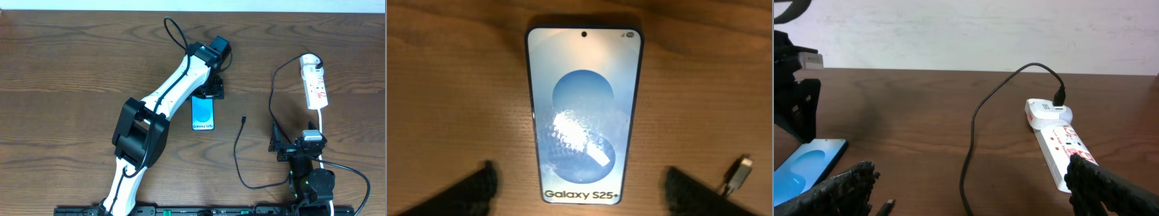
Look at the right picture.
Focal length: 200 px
Query: what's the side-to-side gap from the fingers to the socket at pixel (1056, 141)
a) right 14.4 cm b) left 14.4 cm
Result: a) right 14.4 cm
Query: Would the hand remain short of the socket at pixel (1056, 141) following a 8 cm forward move along its axis?
a) Yes b) No
Result: a) Yes
